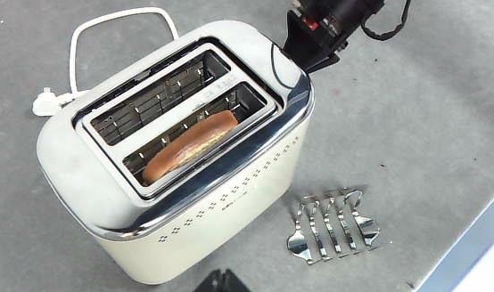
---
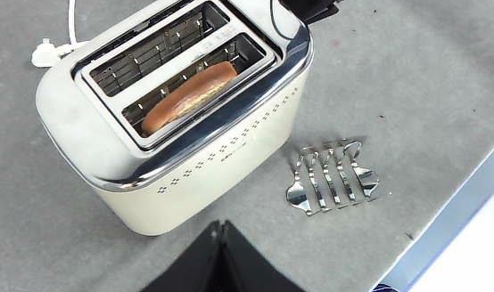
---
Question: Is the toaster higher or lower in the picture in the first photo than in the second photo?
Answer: Lower

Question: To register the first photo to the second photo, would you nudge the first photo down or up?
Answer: Up

